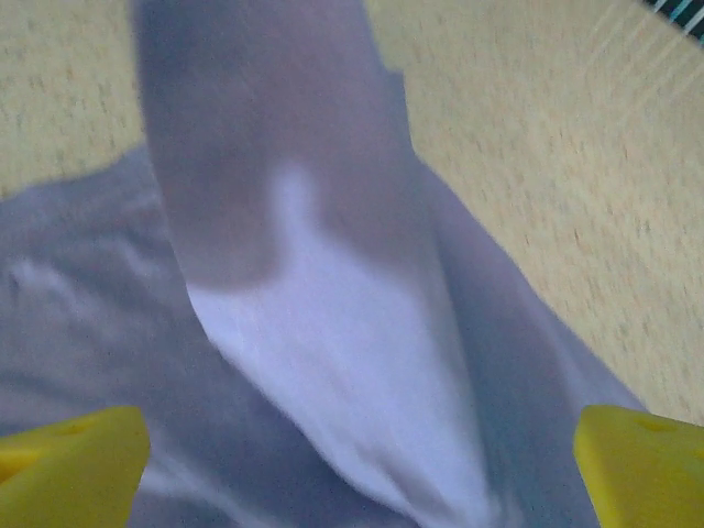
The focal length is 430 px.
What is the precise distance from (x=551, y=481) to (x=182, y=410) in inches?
5.85

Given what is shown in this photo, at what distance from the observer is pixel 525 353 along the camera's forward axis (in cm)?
20.1

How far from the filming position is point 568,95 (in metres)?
0.320

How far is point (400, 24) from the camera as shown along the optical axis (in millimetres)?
312

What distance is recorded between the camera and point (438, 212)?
9.19 inches

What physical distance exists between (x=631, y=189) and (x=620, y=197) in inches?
0.57

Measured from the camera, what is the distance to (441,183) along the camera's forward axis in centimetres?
24.5

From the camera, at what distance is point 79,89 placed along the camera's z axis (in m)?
0.219

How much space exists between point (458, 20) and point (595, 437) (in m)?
0.337

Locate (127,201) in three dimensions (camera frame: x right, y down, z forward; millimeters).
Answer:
(-103, -30, 195)

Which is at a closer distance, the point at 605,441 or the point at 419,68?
the point at 605,441

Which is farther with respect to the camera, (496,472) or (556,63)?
(556,63)

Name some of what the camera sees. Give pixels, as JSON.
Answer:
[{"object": "t-shirt", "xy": [330, 363]}]

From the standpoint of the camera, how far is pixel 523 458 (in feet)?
0.573

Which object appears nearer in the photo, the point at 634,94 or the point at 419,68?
the point at 419,68

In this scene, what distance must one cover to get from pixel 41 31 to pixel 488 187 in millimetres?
263

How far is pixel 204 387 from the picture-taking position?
162 mm

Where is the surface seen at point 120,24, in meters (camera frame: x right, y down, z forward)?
(-0.136, -0.142, 0.248)
